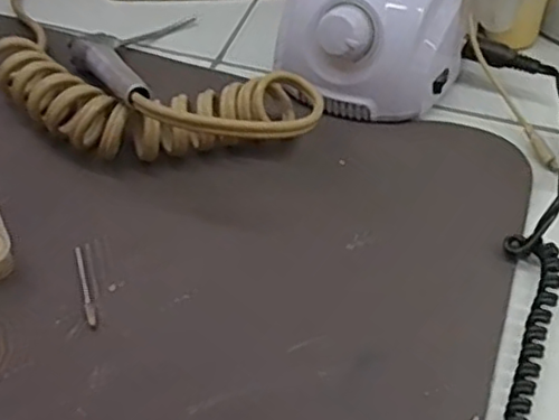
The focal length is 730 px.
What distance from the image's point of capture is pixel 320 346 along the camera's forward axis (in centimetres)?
33.9

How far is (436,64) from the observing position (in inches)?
16.49

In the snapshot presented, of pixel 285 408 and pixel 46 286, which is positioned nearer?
pixel 285 408

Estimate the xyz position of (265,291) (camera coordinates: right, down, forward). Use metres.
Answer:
(-0.007, 0.040, 0.356)

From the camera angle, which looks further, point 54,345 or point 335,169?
point 335,169

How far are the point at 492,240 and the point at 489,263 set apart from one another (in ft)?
0.050

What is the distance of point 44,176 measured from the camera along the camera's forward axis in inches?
15.79

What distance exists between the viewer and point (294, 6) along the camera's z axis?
432 millimetres

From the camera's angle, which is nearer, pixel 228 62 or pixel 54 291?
pixel 54 291

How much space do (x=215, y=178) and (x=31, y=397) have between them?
14.8 centimetres

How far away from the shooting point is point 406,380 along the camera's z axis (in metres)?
0.324

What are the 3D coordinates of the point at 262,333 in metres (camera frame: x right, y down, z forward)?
(-0.008, 0.057, 0.342)

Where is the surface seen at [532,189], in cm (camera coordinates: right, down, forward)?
(13.8, -1.1, 39.1)

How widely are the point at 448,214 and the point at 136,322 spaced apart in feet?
0.557

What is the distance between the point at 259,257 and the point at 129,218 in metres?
0.074

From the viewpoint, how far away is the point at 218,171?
40.7 cm

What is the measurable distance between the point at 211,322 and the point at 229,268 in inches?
1.23

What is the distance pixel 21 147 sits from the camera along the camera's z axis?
41.2 centimetres

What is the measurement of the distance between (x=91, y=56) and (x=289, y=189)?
14.4 cm

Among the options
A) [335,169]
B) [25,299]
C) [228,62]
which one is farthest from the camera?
[228,62]

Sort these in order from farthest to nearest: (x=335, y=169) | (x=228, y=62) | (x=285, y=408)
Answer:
1. (x=228, y=62)
2. (x=335, y=169)
3. (x=285, y=408)

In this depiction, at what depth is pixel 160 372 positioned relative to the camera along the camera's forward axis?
0.325m

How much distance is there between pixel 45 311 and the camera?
0.345 metres
